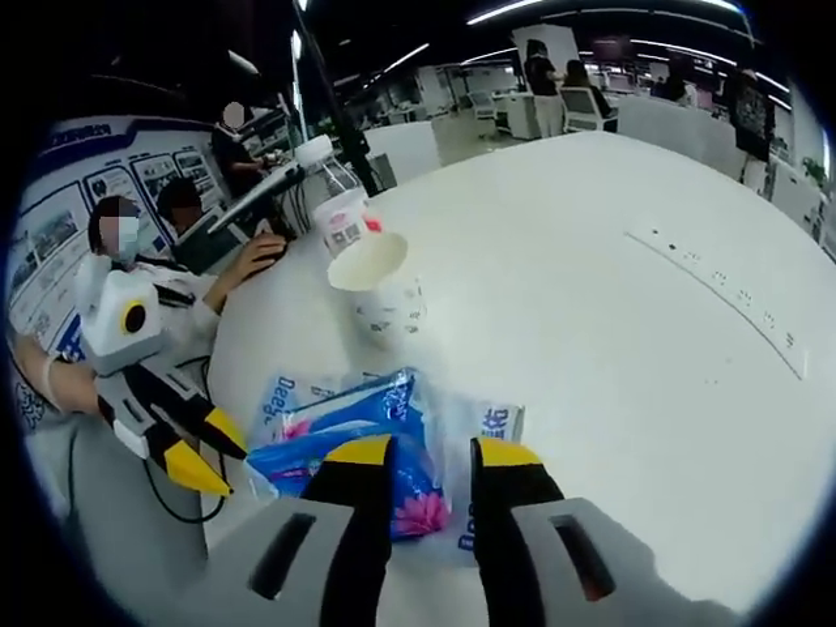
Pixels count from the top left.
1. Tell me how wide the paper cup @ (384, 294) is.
around 0.05 m
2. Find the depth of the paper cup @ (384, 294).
around 0.18 m
